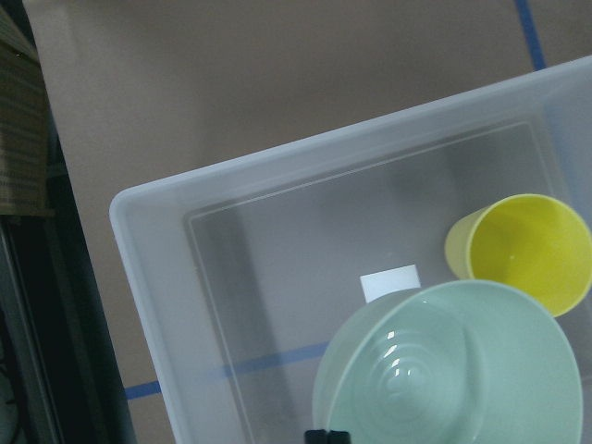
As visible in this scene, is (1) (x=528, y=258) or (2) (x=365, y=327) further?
(1) (x=528, y=258)

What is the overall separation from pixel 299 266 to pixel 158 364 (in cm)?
13.5

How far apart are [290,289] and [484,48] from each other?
0.25m

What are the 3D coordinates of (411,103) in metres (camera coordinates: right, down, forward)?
(0.093, -0.098, 0.348)

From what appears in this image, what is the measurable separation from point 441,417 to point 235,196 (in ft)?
0.71

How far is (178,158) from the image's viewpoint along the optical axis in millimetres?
354

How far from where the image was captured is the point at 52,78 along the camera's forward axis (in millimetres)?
361

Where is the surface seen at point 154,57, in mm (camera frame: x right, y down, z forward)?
(-118, -138, 357)

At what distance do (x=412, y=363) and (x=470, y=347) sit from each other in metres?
0.03

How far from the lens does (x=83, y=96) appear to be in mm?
359

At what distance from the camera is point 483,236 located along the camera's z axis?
0.34m

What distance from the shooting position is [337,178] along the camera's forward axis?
0.35m

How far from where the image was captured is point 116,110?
35.7cm

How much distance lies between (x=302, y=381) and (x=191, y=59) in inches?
10.96

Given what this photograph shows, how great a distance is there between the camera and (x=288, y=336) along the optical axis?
1.144 feet

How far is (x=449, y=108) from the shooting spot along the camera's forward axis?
0.872 ft

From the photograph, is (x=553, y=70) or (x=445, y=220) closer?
(x=553, y=70)

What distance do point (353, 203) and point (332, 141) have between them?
0.312 feet

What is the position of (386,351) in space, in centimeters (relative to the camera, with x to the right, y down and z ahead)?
(4.7, 6.6, 22.6)

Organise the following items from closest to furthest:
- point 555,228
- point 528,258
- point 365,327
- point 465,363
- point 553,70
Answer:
point 365,327
point 465,363
point 553,70
point 555,228
point 528,258

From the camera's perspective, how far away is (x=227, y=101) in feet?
1.16

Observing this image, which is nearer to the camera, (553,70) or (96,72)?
(553,70)

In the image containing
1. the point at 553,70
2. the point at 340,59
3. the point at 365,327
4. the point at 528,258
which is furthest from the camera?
the point at 340,59
